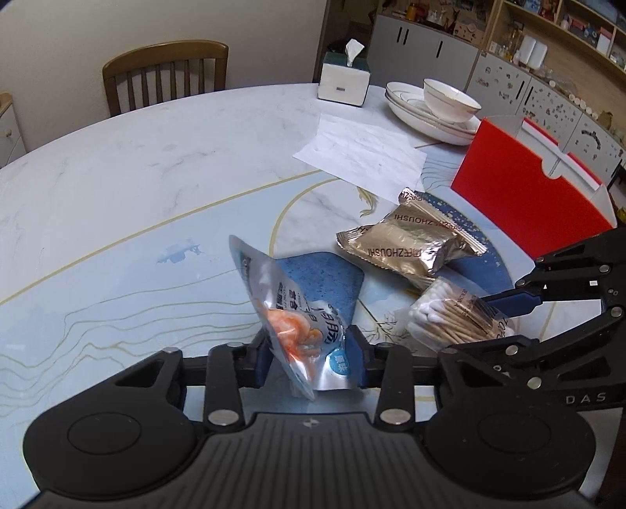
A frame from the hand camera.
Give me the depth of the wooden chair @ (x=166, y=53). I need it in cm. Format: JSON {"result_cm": 72.9}
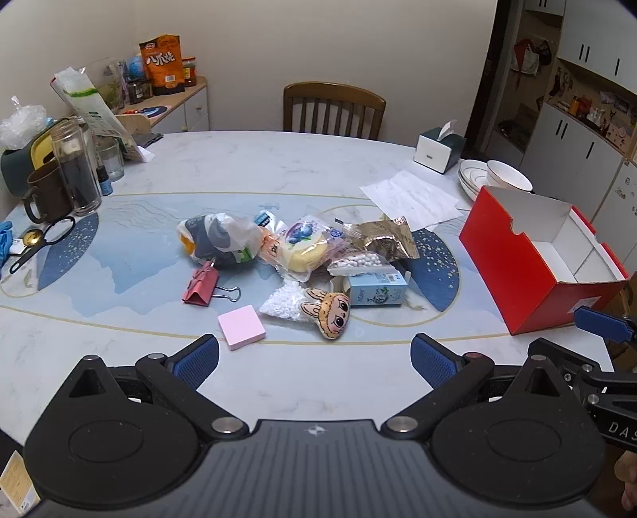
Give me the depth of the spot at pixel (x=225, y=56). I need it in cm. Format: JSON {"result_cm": 103.9}
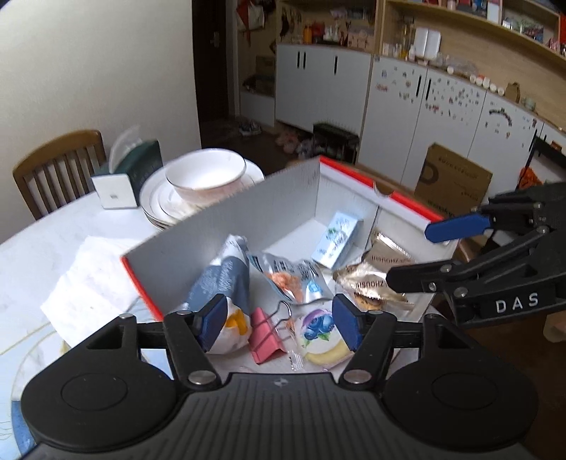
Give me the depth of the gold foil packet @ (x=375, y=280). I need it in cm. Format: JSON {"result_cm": 26.5}
